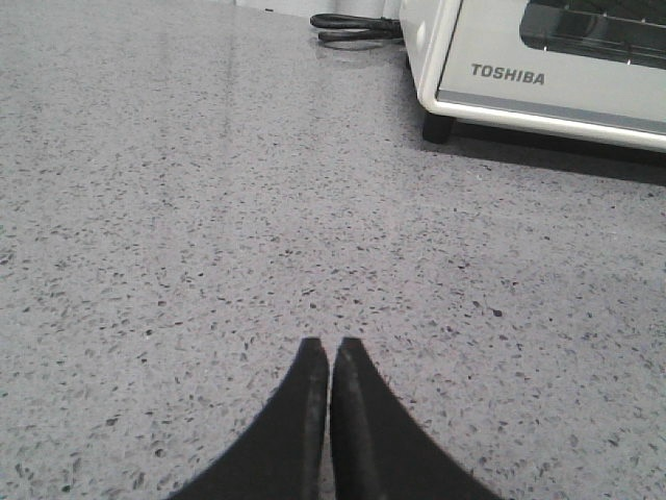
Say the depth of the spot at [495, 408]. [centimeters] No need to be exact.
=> Approximately 17 cm.
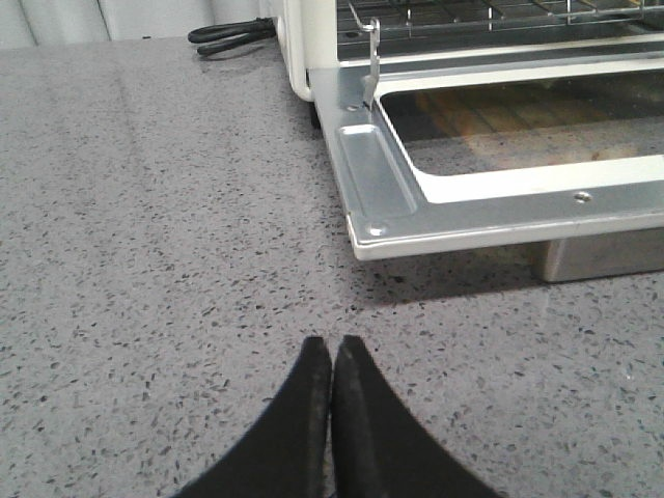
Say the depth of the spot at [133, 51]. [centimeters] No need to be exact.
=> Approximately 51 cm.
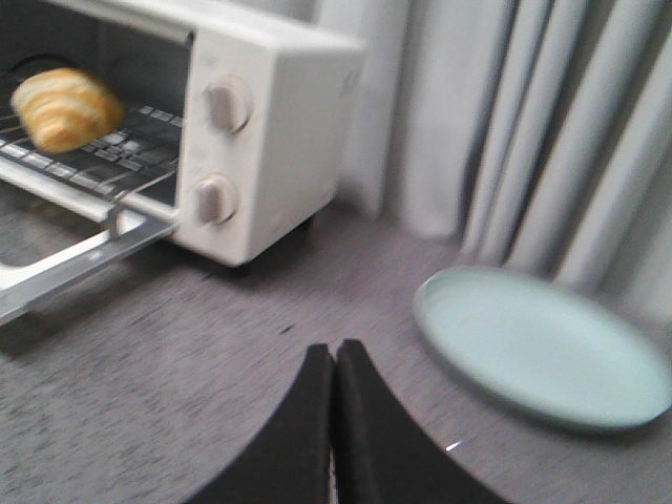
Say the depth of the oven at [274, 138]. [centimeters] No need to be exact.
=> Approximately 39 cm.
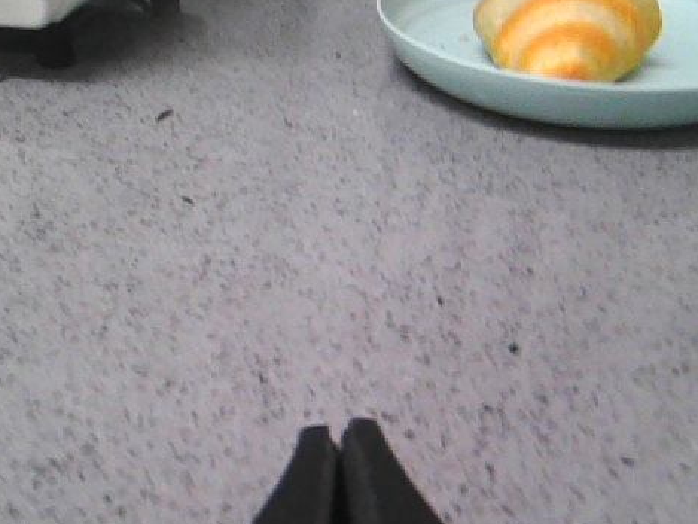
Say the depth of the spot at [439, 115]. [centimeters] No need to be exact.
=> Approximately 33 cm.
